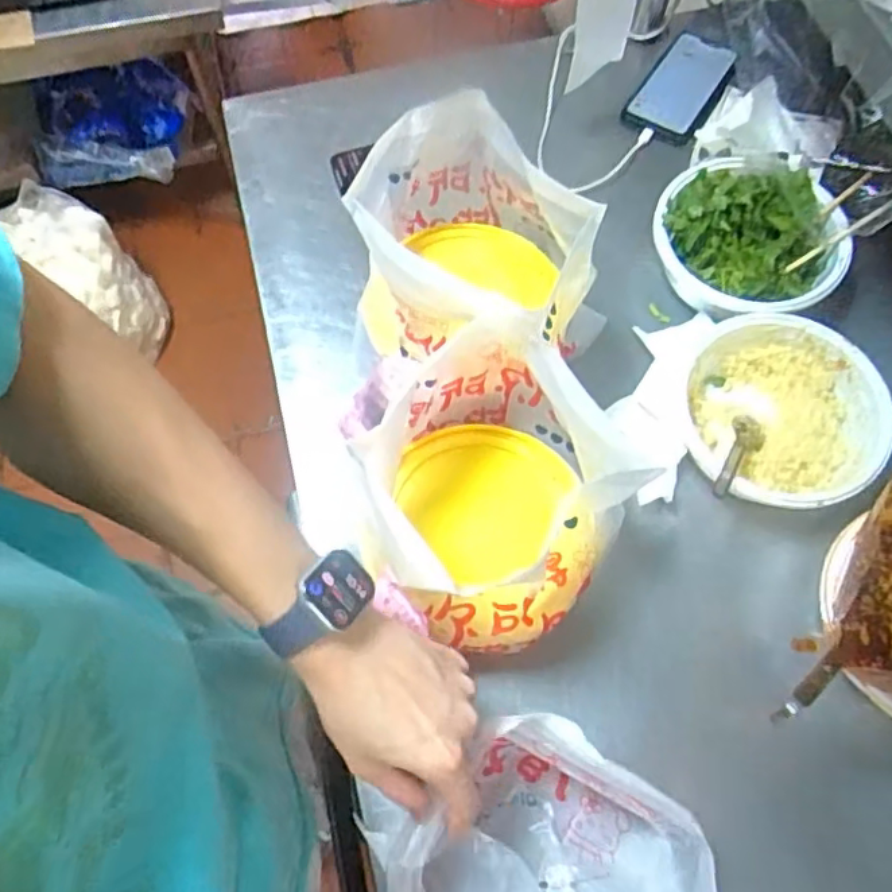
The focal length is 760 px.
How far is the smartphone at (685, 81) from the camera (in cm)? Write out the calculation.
Edges: (725, 47), (661, 137)
Physical size across the view ≈ 12.1 cm
Size in the image = √((725 − 661)² + (137 − 47)²) = 110 px
Depth = focal length × physical size / size in the image = 760 × 12.1 / 110 = 83.6 cm
